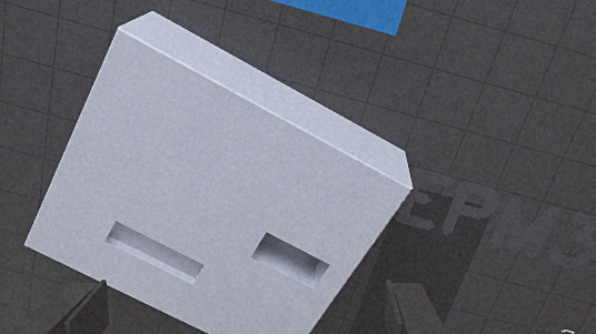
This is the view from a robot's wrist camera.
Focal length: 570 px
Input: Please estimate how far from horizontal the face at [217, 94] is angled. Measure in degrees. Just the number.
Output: 0
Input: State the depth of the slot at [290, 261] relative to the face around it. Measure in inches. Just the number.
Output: 0.4
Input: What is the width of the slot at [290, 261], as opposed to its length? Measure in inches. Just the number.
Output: 0.4
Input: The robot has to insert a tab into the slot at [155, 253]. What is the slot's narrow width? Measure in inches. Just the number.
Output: 0.3
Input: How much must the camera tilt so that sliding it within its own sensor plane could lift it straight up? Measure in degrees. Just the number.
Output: 65
